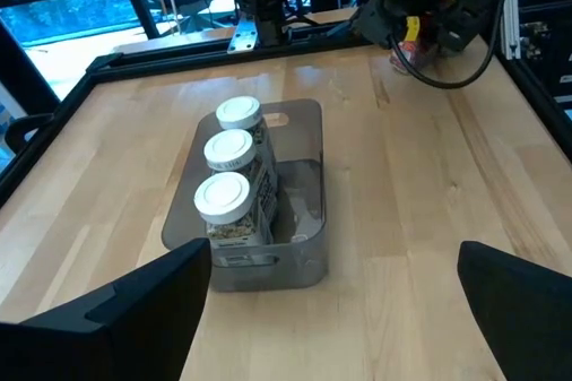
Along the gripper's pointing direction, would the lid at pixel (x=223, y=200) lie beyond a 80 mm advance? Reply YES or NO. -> YES
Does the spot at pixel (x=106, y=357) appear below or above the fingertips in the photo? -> The spot at pixel (x=106, y=357) appears below the fingertips in the photo.
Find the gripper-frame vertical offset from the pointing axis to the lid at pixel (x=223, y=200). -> It's 44 mm down.
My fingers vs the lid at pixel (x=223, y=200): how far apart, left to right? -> About 63 mm left.
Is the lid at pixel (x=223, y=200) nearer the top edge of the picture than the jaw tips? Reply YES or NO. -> YES.
